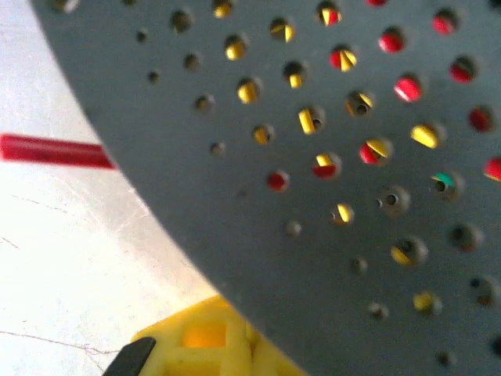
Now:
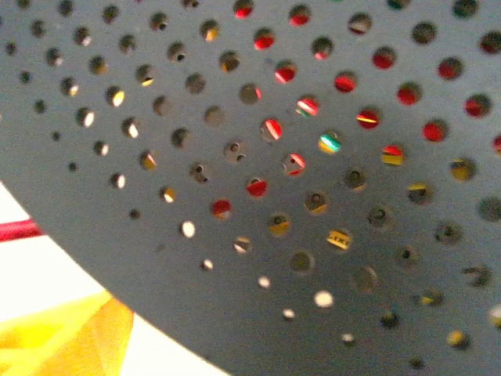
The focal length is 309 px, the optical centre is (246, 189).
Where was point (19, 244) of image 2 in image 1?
[22, 165]
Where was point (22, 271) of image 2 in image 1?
[24, 193]
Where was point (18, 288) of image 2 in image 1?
[19, 210]
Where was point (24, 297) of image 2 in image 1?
[25, 219]
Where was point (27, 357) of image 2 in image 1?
on the gripper
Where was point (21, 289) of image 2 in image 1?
[22, 211]
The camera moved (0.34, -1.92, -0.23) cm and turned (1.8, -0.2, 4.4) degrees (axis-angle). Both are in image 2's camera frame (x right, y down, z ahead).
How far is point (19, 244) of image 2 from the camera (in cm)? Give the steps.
Same point in image 1: (22, 165)
Lens distortion: small
Without the rotation = (22, 165) rotated by (-1.8, 0.2, -4.4) degrees = (23, 192)
Parallax in y = 192 − 244 = -52 px
Pixels from centre = 192 − 189 = 3 px
Depth = (focal length × move down − pixels from centre × move ahead) ÷ parallax = (309 × (-1.92) − 3 × (-0.23)) ÷ (-52) = (-593.28 − (-0.69)) ÷ (-52) = -592.59 ÷ (-52) = 11.4 cm
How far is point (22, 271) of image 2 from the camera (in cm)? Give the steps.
Same point in image 1: (24, 193)
Lens distortion: small
Without the rotation = (24, 193) rotated by (-1.8, 0.2, -4.4) degrees = (27, 220)
Parallax in y = 220 − 271 = -51 px
Pixels from centre = 220 − 189 = 31 px
Depth = (focal length × move down − pixels from centre × move ahead) ÷ parallax = (309 × (-1.92) − 31 × (-0.23)) ÷ (-51) = (-593.28 − (-7.13)) ÷ (-51) = -586.15 ÷ (-51) = 11.5 cm
